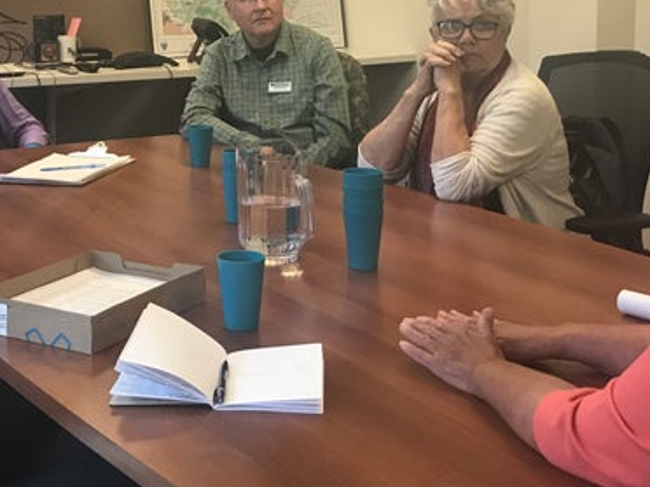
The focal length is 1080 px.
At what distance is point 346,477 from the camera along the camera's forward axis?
1.03 m

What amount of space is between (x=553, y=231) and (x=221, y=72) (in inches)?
74.8

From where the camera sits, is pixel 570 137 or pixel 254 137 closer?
pixel 570 137

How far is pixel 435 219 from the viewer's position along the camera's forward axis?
2131 mm

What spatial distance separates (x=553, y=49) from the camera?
4.02 m

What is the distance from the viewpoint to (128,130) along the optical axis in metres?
5.00

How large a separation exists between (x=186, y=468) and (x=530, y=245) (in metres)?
1.01

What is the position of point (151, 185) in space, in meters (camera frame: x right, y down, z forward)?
(-0.41, -0.13, 2.50)

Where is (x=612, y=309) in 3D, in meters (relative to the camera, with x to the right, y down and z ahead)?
(0.40, 0.09, 1.54)

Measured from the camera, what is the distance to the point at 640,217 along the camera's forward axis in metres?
2.56

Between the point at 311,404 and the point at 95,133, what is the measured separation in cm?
397

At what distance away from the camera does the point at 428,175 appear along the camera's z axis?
8.68 feet

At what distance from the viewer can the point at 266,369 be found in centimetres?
129

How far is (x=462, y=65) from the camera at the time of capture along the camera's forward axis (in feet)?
8.49

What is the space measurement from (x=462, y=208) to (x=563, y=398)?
1168 millimetres

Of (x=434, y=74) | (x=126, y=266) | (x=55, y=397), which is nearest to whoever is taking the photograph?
(x=55, y=397)

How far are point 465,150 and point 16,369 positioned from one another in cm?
137

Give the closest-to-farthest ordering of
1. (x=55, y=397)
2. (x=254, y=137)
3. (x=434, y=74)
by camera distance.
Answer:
(x=55, y=397)
(x=434, y=74)
(x=254, y=137)

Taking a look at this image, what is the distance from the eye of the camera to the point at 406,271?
5.73 ft

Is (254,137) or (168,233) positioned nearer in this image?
(168,233)

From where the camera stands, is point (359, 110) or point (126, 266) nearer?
point (126, 266)

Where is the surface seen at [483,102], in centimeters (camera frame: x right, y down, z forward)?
(37, -34, 259)

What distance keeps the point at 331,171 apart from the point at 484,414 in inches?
60.8
